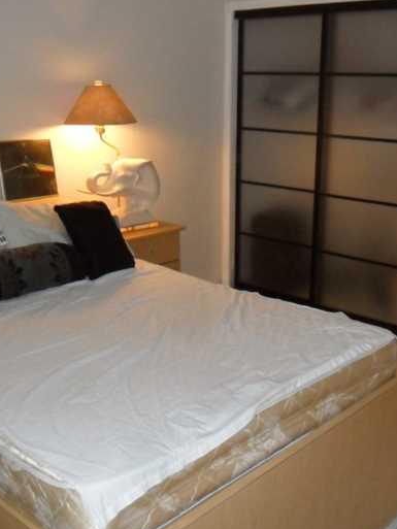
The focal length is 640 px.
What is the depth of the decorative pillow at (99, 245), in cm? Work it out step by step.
Edge pixels: (78, 202), (111, 273)
Actual span ~ 36.7 cm
Apparent span = sqrt((111 - 78)**2 + (273 - 202)**2) = 78 px
Depth = focal length * actual span / apparent span = 640 * 36.7 / 78 = 301.1 cm
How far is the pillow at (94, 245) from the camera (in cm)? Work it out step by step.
Edge pixels: (79, 202), (112, 273)
Actual span ~ 36.6 cm
Apparent span = sqrt((112 - 79)**2 + (273 - 202)**2) = 78 px
Depth = focal length * actual span / apparent span = 640 * 36.6 / 78 = 300.3 cm
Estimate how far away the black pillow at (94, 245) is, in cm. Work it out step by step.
Edge pixels: (78, 202), (111, 273)
Actual span ~ 36.7 cm
Apparent span = sqrt((111 - 78)**2 + (273 - 202)**2) = 78 px
Depth = focal length * actual span / apparent span = 640 * 36.7 / 78 = 301.1 cm
